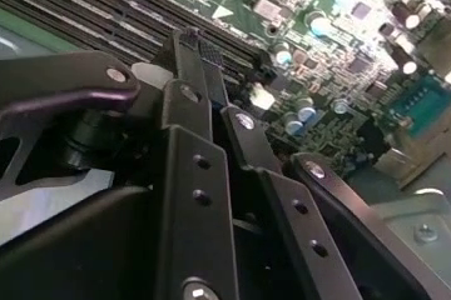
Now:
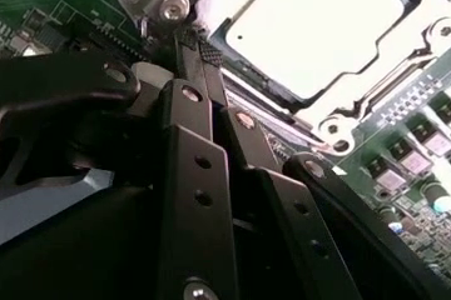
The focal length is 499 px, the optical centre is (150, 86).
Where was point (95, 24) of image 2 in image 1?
out of view
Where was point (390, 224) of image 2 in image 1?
[278, 54]
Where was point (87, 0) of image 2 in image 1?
out of view
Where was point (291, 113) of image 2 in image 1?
out of view
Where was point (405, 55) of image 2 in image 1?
out of view
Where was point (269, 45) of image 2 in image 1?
out of view
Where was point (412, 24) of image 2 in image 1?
out of view
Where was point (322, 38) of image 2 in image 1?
out of view
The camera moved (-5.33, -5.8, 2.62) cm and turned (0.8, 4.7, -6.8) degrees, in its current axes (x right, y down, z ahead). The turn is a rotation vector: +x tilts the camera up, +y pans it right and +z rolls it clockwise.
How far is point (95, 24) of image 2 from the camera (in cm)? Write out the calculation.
Same point in image 1: out of view, so can't triangulate
Depth by eye ≈ 15.8 cm
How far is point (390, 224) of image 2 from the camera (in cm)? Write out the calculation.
Same point in image 1: (278, 54)
Lens distortion: small
With the camera's turn undone = (278, 54) rotated by (-0.8, -4.7, 6.8) degrees = (238, 74)
Disparity in x = 238 − 390 = -152 px
Pixels from centre = 238 − 150 = 88 px
Depth = (focal length × move right − pixels from centre × move ahead) / disparity = (499 × (-5.33) − 88 × 2.62) / (-152) = (-2659.67 − 230.56) / (-152) = -2890.23 / (-152) = 19.0 cm
